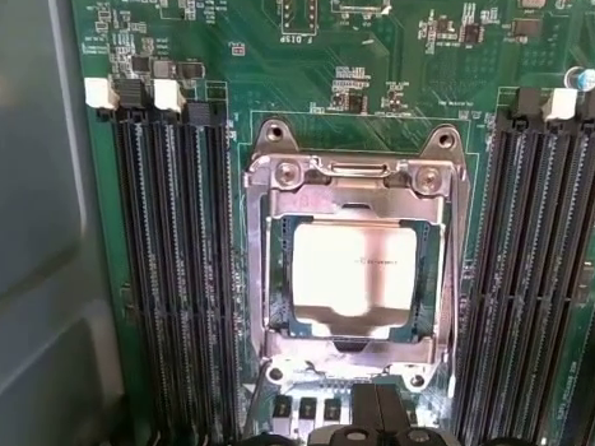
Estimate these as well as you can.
I need to know if the green board located at [347, 73] is closer than 10 inches to the camera. (yes/no)

Yes.

I need to know if point [314, 398] is closer than 3 inches to the camera. (yes/no)

No.

I need to know if point [10, 29] is closer than 8 inches to the camera. (yes/no)

Yes.

I need to know if point [116, 413] is closer than 6 inches to the camera. (yes/no)

No.

I need to know if point [534, 21] is closer than 3 inches to the camera. (yes/no)

No.

I need to know if point [278, 348] is closer than 20 inches to the camera. (yes/no)

Yes.

What distance is point [255, 214] from the camera at?

6.8 inches.

Tell me the distance between the green board located at [347, 73] and point [255, 214].

2.2 inches.

